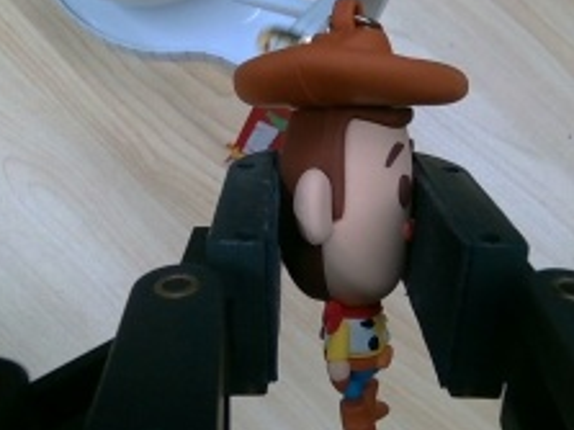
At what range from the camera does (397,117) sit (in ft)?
0.297

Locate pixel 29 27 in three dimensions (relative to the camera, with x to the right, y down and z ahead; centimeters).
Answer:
(-15.7, -11.5, 33.7)

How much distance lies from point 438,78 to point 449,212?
0.020 m

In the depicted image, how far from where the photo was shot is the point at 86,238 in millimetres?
335

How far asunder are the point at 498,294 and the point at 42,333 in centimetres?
31.3

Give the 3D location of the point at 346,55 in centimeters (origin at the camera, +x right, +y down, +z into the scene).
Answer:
(0.9, -2.4, 8.3)

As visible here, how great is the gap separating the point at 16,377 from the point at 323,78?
0.056 meters

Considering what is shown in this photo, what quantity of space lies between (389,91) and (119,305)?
11.23 inches

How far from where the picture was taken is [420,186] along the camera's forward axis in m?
0.092

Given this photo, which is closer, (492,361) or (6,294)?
(492,361)

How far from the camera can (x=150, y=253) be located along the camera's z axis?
336 mm

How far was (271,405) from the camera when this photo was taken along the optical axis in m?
0.336

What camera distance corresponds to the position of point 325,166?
0.088m

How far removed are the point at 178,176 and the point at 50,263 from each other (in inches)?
3.57

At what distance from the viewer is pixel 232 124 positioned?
33.9cm

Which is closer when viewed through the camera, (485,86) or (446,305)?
(446,305)

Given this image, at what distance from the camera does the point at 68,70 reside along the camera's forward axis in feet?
1.104

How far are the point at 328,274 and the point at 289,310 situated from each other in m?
0.254

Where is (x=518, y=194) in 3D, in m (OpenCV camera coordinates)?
(0.145, -0.013, 0.345)

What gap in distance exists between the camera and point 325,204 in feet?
0.284

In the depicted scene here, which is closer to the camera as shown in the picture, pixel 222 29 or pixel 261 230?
pixel 261 230
